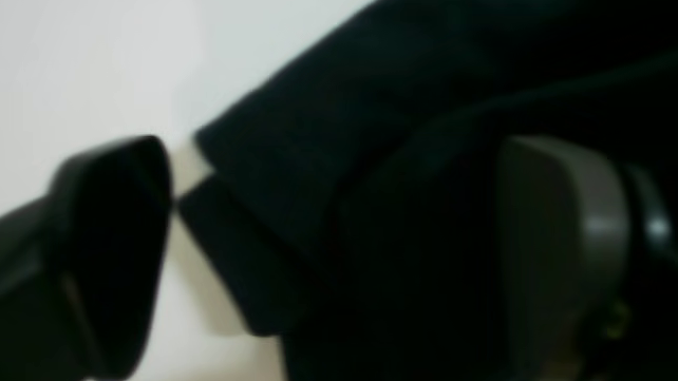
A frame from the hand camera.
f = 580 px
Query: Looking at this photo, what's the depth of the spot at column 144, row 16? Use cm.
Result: roughly 17.3 cm
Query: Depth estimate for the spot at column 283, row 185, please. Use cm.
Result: roughly 14.3 cm
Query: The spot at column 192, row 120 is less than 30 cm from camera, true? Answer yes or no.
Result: yes
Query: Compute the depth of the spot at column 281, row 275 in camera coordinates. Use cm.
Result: roughly 15.0 cm
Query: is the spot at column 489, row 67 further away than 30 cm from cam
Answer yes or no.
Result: no
